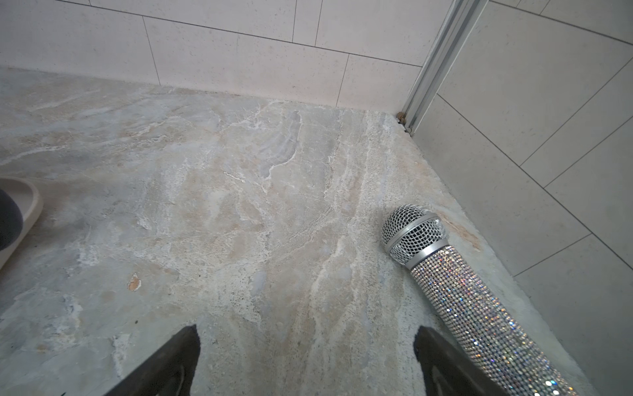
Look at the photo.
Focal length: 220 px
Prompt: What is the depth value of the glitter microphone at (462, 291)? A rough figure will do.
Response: 16 centimeters

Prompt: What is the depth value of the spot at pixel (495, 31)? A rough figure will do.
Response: 27 centimeters

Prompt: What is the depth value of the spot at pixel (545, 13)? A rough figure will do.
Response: 23 centimeters

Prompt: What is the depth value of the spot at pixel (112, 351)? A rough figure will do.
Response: 13 centimeters

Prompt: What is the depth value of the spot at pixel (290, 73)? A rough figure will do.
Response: 40 centimeters

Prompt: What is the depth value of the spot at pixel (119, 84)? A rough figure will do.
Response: 34 centimeters

